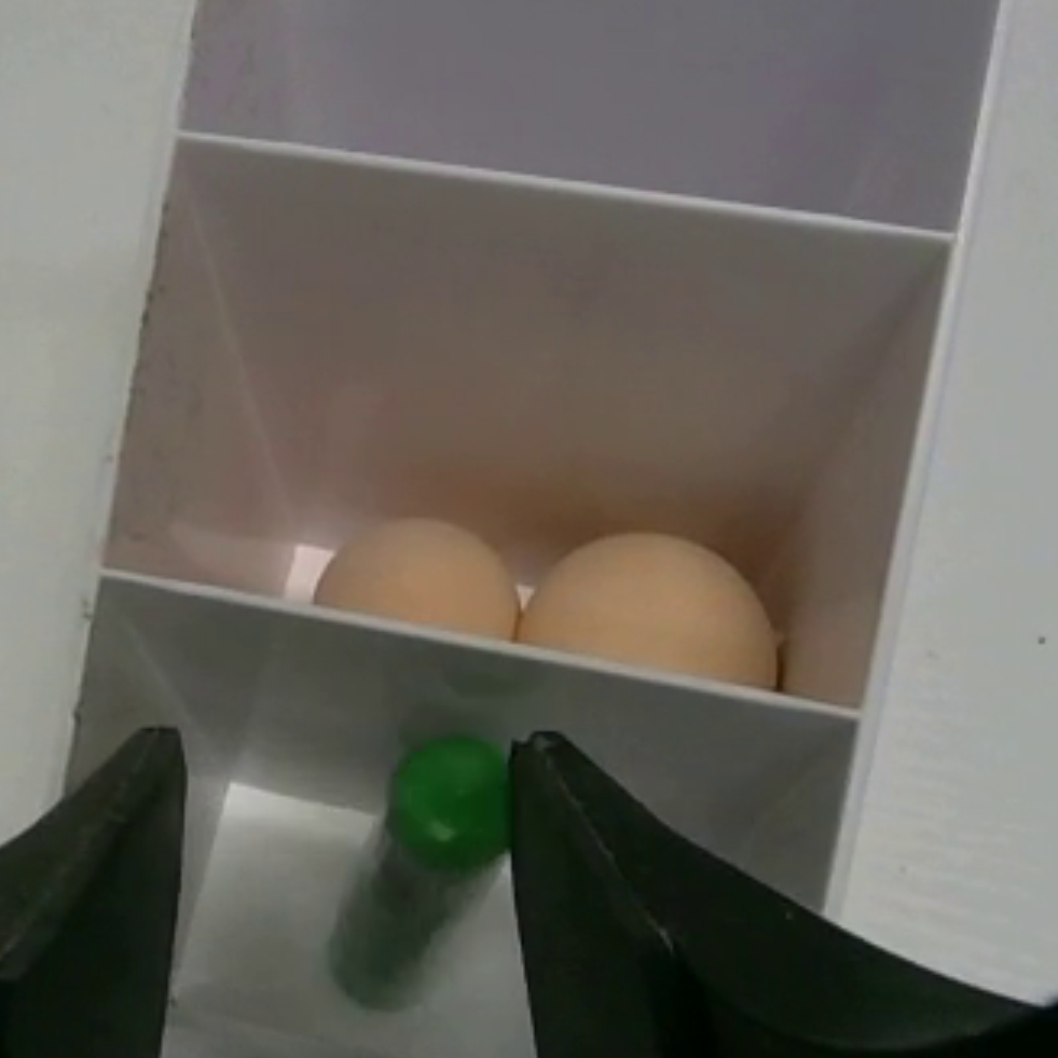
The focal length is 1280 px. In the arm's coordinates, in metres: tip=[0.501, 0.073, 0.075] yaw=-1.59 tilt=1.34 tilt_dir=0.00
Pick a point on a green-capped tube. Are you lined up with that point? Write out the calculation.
Green-capped tube: at (425, 855)
Going straight down, the gripper lands at: (390, 926)
Offset right in the picture ≈ 0.008 m
Offset up in the picture ≈ -0.004 m
Picture right, in the arm's axes = (cos(yaw), sin(yaw)) = (cos(-1.59), sin(-1.59)) = (-0.019, -1.000)
Picture up, in the arm's axes = (-sin(yaw), cos(yaw)) = (1.000, -0.019)
Move = offset right · picture right + offset up · picture up = 0.008 · (-0.019, -1.000) + (-0.004) · (1.000, -0.019) = (-0.004, -0.008) m
Target = tip + move = (0.501, 0.073) + (-0.004, -0.008) = (0.497, 0.065) m
Length of the move = √((-0.004)² + (-0.008)²) = 0.009 m
Lined up (within 0.02 m)? 0.009 < 0.02, so yes
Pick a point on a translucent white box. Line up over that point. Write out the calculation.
Translucent white box: at (603, 189)
Going straight down, the gripper lands at: (390, 926)
Offset right in the picture ≈ 0.033 m
Offset up in the picture ≈ 0.060 m
Picture right, in the arm's axes = (cos(yaw), sin(yaw)) = (cos(-1.59), sin(-1.59)) = (-0.019, -1.000)
Picture up, in the arm's axes = (-sin(yaw), cos(yaw)) = (1.000, -0.019)
Move = offset right · picture right + offset up · picture up = 0.033 · (-0.019, -1.000) + 0.060 · (1.000, -0.019) = (0.059, -0.034) m
Target = tip + move = (0.501, 0.073) + (0.059, -0.034) = (0.560, 0.039) m
Length of the move = √(0.059² + (-0.034)²) = 0.068 m
Already lined up (within 0.02 m)? 0.068 ≥ 0.02, so no
